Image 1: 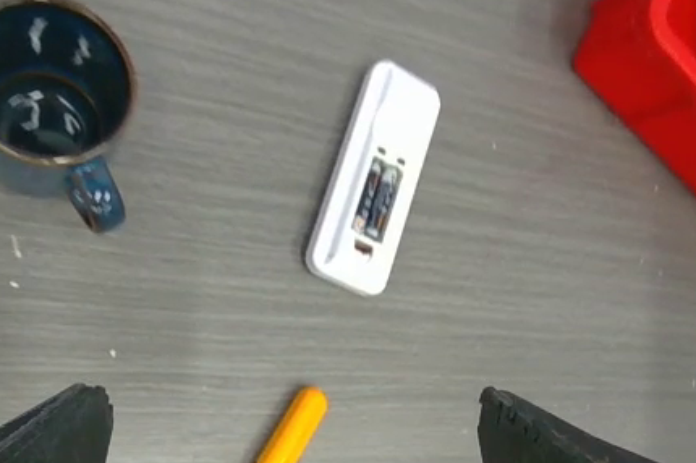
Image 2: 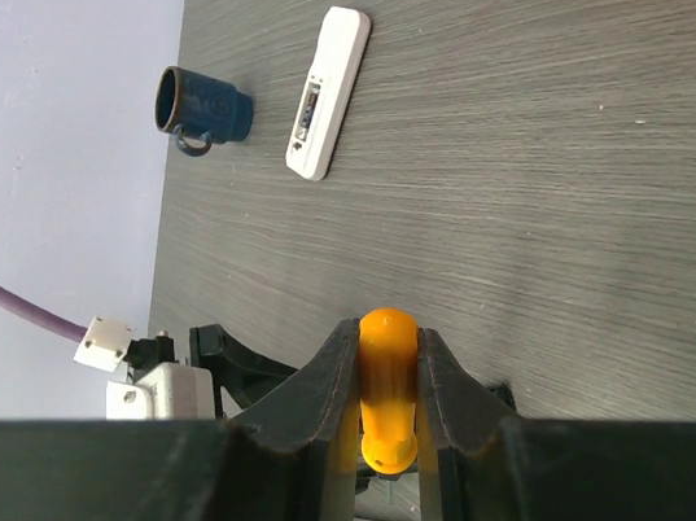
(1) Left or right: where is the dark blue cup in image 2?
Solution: Left
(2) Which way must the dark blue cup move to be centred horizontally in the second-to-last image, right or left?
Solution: Right
